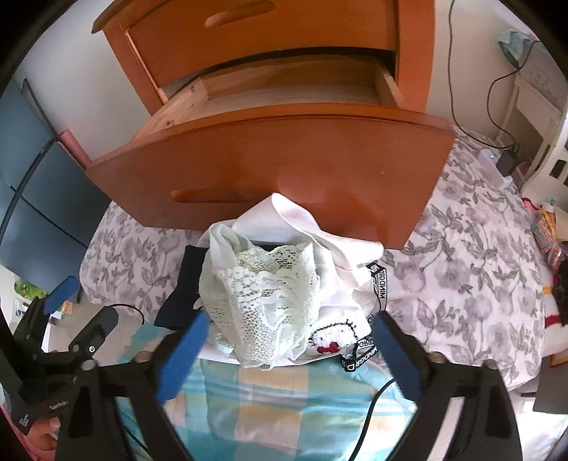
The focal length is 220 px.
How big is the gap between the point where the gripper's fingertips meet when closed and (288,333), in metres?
0.022

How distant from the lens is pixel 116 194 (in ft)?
0.722

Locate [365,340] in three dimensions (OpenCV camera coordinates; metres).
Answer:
(0.075, 0.088, 0.189)

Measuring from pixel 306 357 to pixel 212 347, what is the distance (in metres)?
0.087

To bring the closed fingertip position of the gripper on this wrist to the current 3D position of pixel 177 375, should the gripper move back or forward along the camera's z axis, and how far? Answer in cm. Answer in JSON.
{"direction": "back", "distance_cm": 6.0}

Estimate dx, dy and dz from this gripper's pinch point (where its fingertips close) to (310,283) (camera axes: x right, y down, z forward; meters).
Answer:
(0.014, -0.014, 0.015)

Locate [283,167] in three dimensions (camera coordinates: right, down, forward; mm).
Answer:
(-3, -57, 144)

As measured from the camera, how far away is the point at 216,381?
17.5cm

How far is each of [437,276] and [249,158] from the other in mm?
332

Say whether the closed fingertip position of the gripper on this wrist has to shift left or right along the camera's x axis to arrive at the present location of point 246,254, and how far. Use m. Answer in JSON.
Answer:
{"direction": "left", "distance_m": 0.031}

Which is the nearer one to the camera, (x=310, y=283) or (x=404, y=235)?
(x=310, y=283)

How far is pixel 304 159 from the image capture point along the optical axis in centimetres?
13.3

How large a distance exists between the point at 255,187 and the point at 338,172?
69 millimetres

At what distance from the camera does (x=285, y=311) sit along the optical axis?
0.462ft

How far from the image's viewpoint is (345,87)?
0.298 metres

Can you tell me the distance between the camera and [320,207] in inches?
6.92

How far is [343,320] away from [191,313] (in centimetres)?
14.4

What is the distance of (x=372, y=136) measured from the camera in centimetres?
10.4

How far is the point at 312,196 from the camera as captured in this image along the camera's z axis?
166mm

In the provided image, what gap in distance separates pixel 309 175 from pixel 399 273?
0.251 m

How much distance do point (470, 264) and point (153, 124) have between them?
594 mm

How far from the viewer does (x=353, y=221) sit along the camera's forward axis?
0.597 feet

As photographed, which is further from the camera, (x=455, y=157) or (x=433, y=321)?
(x=455, y=157)

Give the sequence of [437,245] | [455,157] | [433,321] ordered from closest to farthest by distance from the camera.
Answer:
[433,321] < [437,245] < [455,157]

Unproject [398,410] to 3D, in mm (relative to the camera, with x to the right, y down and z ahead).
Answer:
(113, 164, 155)

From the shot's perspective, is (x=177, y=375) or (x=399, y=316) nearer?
(x=177, y=375)

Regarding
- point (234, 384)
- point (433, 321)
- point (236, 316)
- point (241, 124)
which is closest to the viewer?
point (241, 124)
